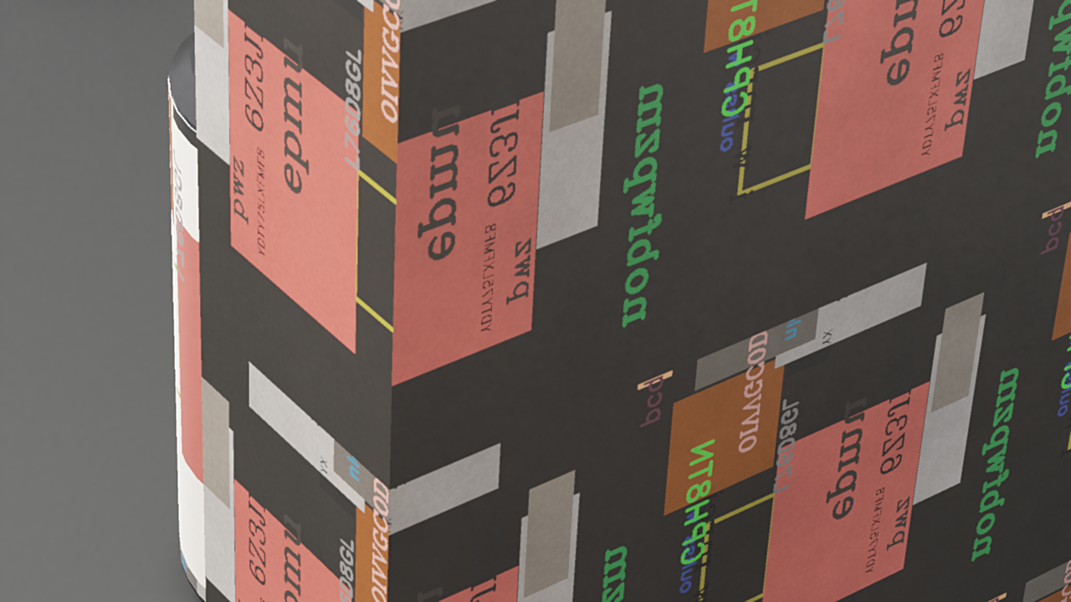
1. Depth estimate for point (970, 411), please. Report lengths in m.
0.573 meters
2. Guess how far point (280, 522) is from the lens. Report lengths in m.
0.521 meters
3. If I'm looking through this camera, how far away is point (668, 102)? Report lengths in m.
0.482 meters
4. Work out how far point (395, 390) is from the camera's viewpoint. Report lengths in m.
0.477 meters
